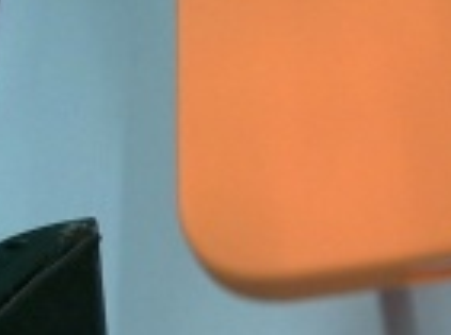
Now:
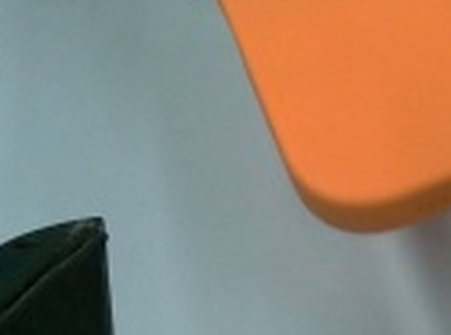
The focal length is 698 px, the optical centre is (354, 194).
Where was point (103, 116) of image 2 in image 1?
[109, 120]
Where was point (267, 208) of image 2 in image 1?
hidden
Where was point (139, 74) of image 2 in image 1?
[148, 78]
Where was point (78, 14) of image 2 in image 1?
[92, 3]
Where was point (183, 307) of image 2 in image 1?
out of view
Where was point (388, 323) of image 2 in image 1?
out of view
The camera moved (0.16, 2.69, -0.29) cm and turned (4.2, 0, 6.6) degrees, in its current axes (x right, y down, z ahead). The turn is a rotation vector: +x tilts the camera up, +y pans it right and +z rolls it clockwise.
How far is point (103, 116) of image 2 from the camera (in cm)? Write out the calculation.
Match in image 1: (109, 120)
Lens distortion: small
Corrected for the turn = (109, 120) rotated by (-4.2, 0, -6.6) degrees = (106, 200)
Parallax in y = 200 − 116 = 84 px
Pixels from centre = 200 − 194 = 6 px
Depth = (focal length × move down − pixels from centre × move ahead) / parallax = (698 × 2.69 − 6 × (-0.29)) / 84 = (1877.62 − (-1.74)) / 84 = 1879.36 / 84 = 22.4 cm
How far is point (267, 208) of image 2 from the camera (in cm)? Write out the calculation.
Match in image 1: hidden, so can't triangulate
Depth by eye ≈ 20.1 cm
